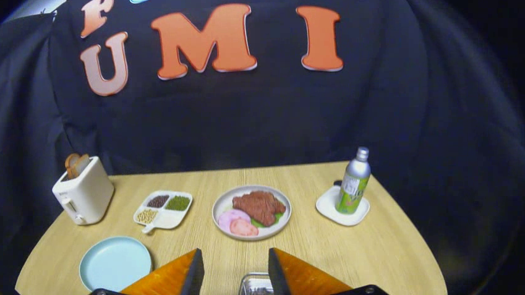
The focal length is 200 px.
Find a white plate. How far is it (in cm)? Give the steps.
Location: (223, 205)
Opposite edges: (212, 212), (290, 212)
Size in the image = 290 − 212 = 78 px
Real size ≈ 21.0 cm
Depth = focal length × real size / size in the image = 200 × 21.0 / 78 = 53.8 cm
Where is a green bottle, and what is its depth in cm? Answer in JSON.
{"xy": [358, 169], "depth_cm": 40.4}
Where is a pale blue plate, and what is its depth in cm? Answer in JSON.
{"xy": [116, 261], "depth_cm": 38.6}
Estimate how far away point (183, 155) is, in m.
0.830
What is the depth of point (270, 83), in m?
0.631
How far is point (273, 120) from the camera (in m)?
0.711
